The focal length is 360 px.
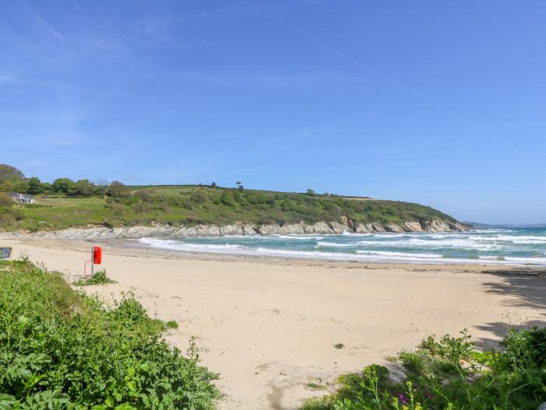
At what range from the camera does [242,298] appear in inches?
409

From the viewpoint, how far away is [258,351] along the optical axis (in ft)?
20.0

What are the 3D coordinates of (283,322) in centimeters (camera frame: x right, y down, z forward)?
(23, 261, 808)

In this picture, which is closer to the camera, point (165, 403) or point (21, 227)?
point (165, 403)

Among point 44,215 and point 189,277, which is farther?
point 44,215

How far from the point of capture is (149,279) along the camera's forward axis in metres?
13.1

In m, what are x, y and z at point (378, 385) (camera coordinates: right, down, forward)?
(1.29, 2.21, 4.43)

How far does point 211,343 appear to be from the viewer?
21.1 ft

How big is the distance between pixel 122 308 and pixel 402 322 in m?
6.00

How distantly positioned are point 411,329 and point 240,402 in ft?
16.0

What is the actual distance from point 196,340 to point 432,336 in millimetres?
4492

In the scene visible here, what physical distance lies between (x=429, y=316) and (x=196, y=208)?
229 ft

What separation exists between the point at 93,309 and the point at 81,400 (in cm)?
366

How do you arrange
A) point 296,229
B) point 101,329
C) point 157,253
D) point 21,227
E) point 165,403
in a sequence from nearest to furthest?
point 165,403
point 101,329
point 157,253
point 21,227
point 296,229

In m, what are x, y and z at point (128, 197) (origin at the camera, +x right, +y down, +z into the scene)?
(-28.94, -1.40, 72.44)

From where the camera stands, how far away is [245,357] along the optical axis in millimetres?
5797

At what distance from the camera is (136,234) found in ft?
184

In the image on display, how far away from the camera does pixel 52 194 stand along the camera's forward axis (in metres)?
76.8

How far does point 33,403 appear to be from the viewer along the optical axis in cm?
255

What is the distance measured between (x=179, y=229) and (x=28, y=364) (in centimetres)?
6041

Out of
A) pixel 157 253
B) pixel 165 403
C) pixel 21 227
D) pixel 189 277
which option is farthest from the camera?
pixel 21 227

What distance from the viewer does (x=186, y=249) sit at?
110 ft

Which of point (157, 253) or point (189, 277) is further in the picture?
point (157, 253)
